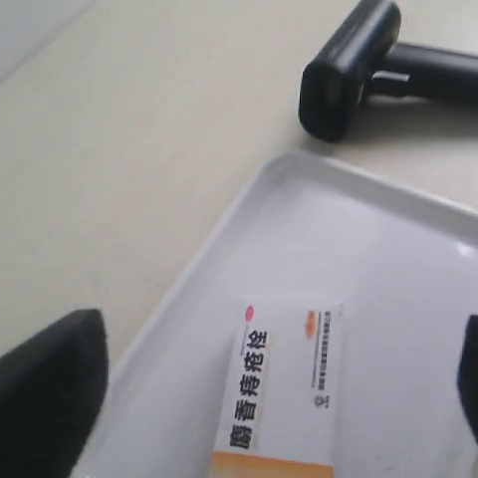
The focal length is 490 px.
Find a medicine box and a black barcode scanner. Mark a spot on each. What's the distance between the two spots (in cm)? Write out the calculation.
Medicine box: at (282, 389), depth ≈ 23.7 cm
Black barcode scanner: at (366, 65), depth ≈ 33.1 cm
Offset in the image plane ≈ 19.4 cm
Depth offset = 33.1 - 23.7 = 9.4 cm
Total distance = √(offset in the image plane² + depth offset²) = √(19.4² + 9.4²) = 21.6 cm
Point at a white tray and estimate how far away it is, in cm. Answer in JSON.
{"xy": [406, 270], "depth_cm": 31.2}
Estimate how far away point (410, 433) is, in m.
0.262
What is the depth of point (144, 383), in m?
0.294
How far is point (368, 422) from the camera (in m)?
0.266
